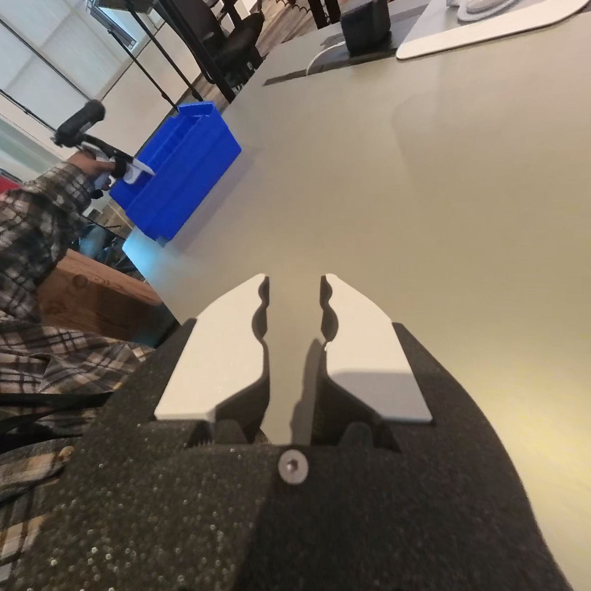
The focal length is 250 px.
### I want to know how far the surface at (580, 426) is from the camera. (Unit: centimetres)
15.6

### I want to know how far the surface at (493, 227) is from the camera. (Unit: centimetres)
23.1

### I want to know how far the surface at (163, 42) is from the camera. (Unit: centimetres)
387.7

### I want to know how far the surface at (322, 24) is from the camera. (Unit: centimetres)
206.3

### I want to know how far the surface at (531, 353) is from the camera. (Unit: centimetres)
18.2

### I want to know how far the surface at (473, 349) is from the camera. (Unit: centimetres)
20.0

